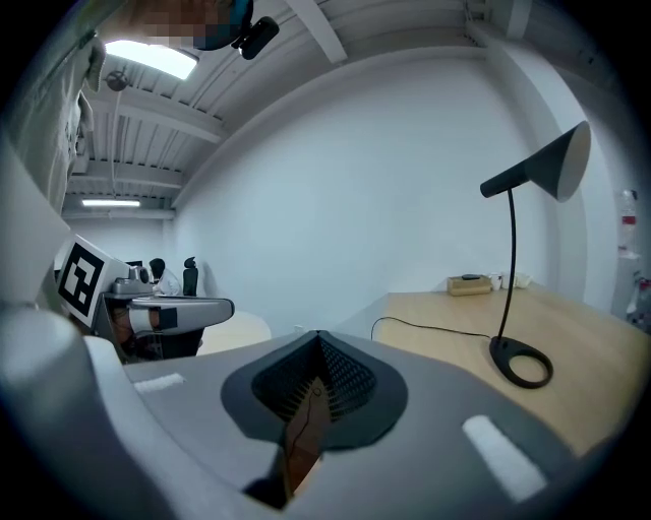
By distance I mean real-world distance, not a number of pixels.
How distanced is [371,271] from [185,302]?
971mm

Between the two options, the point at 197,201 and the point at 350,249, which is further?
the point at 197,201

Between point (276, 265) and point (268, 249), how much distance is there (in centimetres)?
16.9

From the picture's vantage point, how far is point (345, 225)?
1.022m

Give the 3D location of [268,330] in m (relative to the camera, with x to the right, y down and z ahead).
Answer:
(-0.260, 0.330, 0.635)

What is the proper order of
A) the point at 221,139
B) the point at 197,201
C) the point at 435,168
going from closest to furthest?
the point at 435,168
the point at 221,139
the point at 197,201

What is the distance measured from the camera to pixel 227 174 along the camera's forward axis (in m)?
1.516

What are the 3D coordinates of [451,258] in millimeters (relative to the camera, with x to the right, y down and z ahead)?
(745, 5, 767)

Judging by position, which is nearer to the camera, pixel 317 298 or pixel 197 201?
pixel 317 298

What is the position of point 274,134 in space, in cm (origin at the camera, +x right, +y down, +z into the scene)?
(-48.5, -116.6, 118.7)

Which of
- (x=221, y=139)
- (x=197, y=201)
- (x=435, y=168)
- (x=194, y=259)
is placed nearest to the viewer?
(x=435, y=168)

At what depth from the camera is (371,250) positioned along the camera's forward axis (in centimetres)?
96.6

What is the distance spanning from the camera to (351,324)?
42.29 inches

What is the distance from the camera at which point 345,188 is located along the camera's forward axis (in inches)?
39.03

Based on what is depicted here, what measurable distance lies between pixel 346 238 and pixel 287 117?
50.05 inches

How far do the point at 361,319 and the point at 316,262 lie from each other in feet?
1.728

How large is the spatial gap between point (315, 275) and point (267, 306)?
0.665 metres

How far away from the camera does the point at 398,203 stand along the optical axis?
866 mm

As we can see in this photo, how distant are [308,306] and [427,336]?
0.926 m

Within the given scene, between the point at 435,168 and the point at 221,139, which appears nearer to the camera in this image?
the point at 435,168

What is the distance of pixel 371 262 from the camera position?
0.973 meters

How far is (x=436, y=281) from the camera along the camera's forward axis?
813 millimetres

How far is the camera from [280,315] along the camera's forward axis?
1.364 metres
